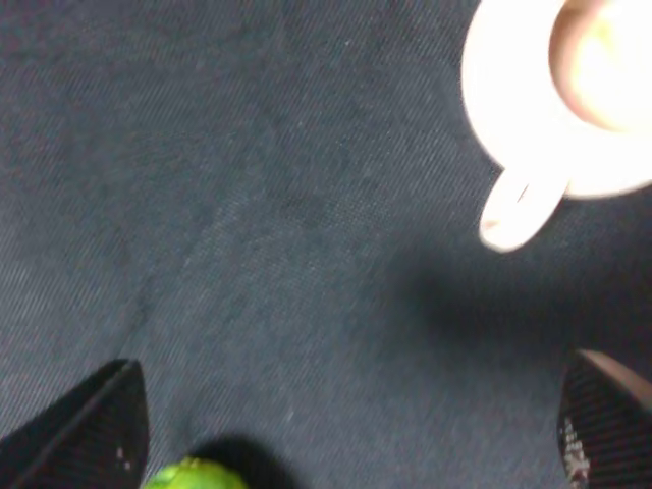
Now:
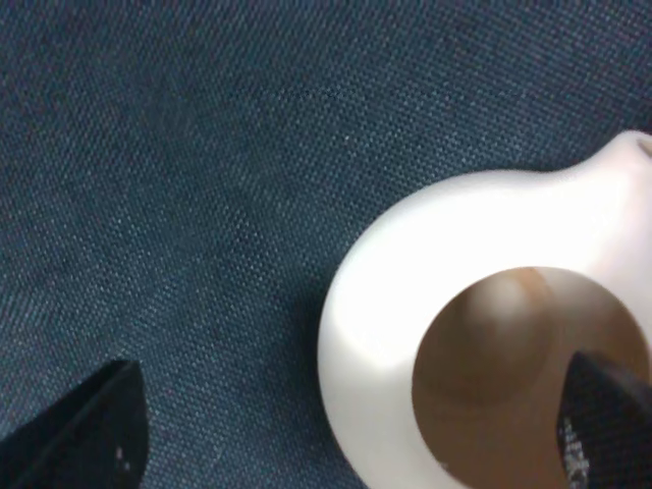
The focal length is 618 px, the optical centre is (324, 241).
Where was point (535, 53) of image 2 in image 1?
out of view
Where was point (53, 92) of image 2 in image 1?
out of view
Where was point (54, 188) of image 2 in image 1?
out of view
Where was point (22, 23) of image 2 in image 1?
out of view
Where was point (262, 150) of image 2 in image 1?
out of view
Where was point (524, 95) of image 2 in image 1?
out of view
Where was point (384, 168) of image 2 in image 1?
out of view
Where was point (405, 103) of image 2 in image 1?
out of view
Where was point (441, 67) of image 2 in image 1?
out of view
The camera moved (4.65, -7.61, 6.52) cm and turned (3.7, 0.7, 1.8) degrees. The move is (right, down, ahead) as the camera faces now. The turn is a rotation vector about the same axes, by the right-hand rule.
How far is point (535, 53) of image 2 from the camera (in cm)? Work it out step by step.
In image 1: out of view, so can't triangulate
Depth by eye ≈ 16.6 cm
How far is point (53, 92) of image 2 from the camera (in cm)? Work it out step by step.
In image 1: out of view, so can't triangulate
Depth by eye ≈ 17.5 cm
